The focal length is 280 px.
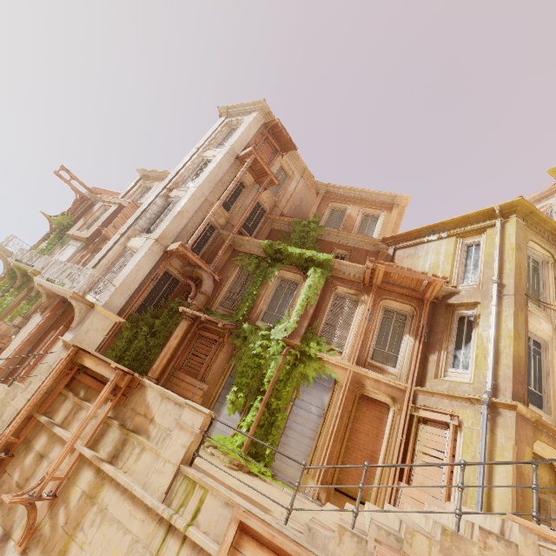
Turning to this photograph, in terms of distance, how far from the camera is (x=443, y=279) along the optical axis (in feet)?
36.0

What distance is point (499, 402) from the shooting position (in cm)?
812

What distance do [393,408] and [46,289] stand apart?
15.4m

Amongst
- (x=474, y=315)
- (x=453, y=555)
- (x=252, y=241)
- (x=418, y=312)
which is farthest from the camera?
(x=252, y=241)

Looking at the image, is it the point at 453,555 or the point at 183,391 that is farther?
the point at 183,391

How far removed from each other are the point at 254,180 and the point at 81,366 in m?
14.7

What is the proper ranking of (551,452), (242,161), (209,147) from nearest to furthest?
(551,452) < (242,161) < (209,147)

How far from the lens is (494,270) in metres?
10.6

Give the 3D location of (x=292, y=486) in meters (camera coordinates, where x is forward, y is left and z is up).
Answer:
(9.53, -0.49, -7.16)

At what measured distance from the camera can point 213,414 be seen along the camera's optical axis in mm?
6074

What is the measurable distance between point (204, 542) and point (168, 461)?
152 cm

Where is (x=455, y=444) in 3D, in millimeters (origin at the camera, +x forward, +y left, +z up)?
(8594, -5492, -5143)

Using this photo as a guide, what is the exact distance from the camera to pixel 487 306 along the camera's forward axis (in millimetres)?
10391

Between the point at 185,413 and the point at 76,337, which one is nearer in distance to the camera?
the point at 185,413

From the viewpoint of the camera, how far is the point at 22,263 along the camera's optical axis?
814 inches

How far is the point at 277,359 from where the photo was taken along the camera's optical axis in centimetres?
1143

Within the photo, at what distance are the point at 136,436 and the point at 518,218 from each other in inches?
603

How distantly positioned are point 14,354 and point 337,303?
1371 cm

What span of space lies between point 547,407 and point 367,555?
8.90 metres

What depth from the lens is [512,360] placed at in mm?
8703

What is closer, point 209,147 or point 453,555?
point 453,555

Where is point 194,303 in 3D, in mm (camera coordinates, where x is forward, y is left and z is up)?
(12383, 3734, -1142)

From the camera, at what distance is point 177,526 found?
192 inches
